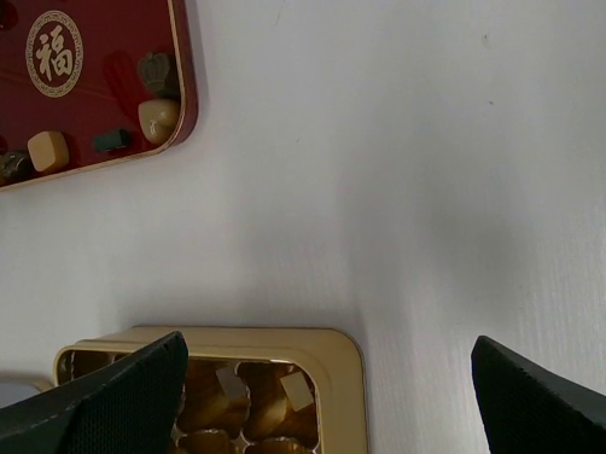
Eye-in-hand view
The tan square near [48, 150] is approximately 3 centimeters in width.
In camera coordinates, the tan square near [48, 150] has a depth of 32 centimeters.
